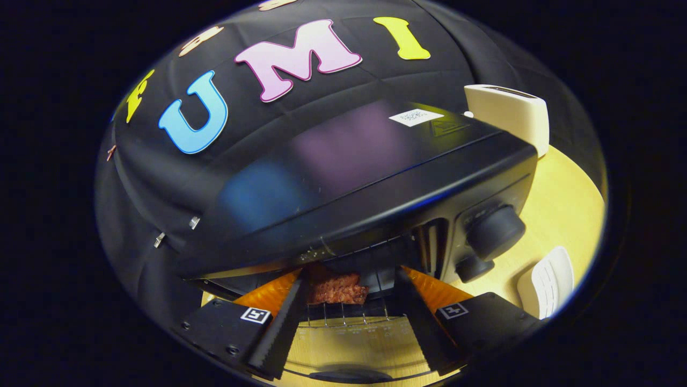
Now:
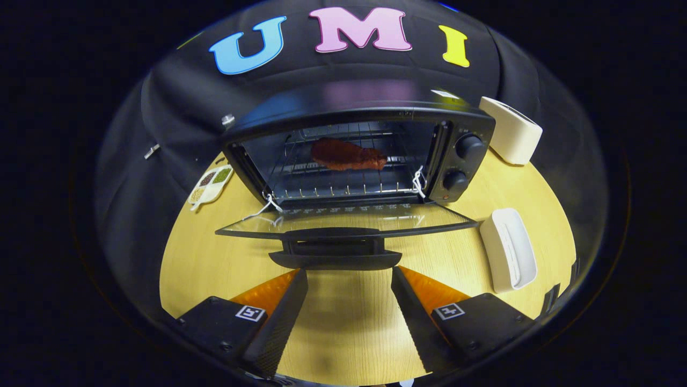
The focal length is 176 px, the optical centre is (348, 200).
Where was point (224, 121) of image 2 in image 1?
[192, 226]
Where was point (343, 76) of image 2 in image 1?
[306, 122]
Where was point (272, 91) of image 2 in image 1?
[243, 161]
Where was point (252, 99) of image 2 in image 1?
[228, 175]
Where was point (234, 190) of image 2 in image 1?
hidden
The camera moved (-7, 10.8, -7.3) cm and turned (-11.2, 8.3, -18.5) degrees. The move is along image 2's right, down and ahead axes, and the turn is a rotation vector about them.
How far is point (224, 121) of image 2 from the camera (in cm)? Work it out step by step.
In image 1: (192, 226)
Lens distortion: too large to triangulate
Estimated depth ≈ 27.1 cm
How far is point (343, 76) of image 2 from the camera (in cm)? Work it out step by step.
In image 1: (306, 122)
Lens distortion: too large to triangulate
Estimated depth ≈ 49.3 cm
